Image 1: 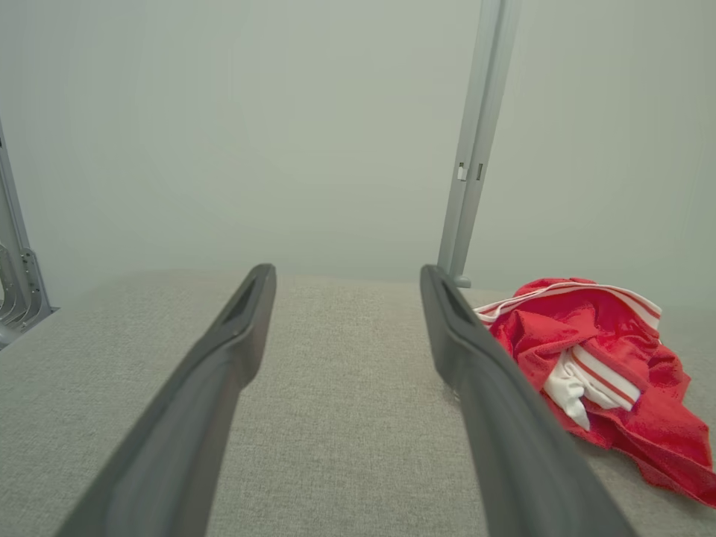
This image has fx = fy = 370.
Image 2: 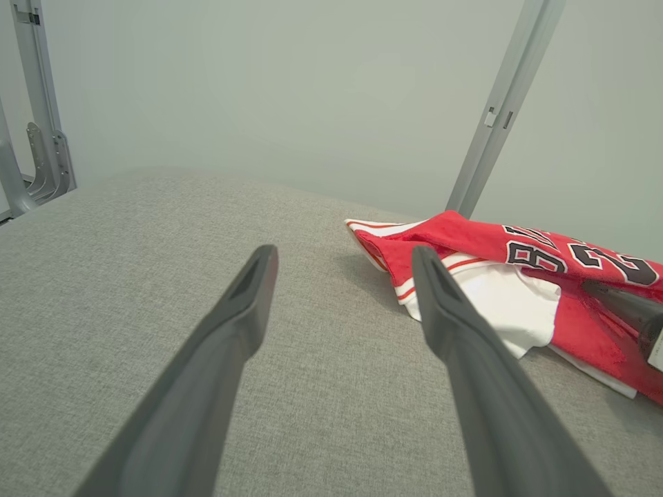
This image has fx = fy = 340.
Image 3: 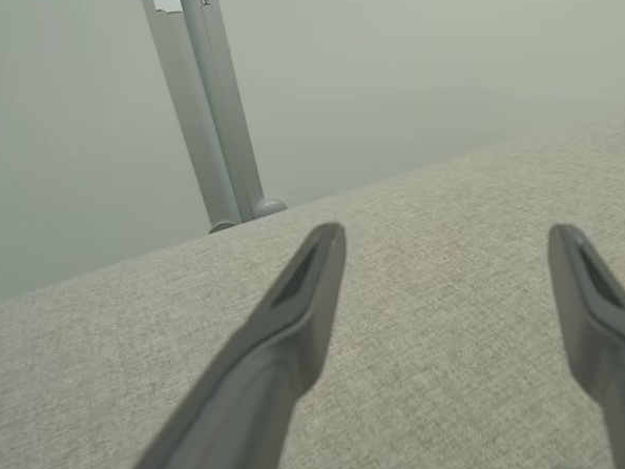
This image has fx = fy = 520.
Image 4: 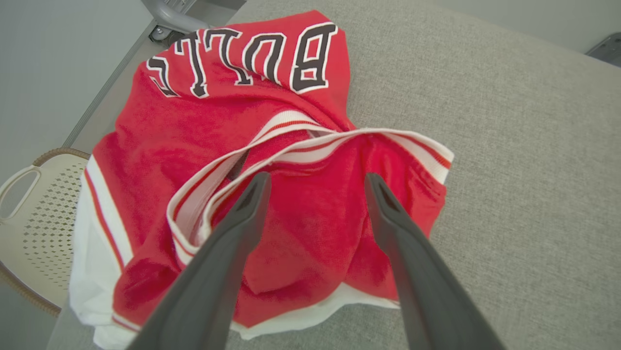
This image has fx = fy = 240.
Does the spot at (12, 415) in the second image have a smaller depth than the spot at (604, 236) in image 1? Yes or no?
yes
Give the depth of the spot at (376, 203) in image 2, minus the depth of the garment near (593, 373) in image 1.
53 cm
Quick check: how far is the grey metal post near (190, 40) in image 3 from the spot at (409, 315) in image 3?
roughly 46 cm
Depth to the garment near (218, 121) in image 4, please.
roughly 16 cm
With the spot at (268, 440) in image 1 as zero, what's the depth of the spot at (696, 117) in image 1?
roughly 45 cm
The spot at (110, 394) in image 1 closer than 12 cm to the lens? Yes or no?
no
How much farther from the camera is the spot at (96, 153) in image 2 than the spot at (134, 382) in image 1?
54 cm
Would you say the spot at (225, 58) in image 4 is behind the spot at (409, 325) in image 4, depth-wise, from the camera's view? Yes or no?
yes
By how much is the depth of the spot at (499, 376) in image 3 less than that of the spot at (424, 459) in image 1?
11 cm
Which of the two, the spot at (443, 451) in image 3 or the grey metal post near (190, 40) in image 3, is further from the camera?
the grey metal post near (190, 40) in image 3
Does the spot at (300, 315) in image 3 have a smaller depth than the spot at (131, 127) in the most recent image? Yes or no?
yes
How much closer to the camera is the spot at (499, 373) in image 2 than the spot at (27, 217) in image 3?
49 cm
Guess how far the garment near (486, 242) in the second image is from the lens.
roughly 31 cm
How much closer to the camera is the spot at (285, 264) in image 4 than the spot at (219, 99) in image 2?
62 cm
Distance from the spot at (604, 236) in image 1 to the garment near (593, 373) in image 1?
roughly 68 cm
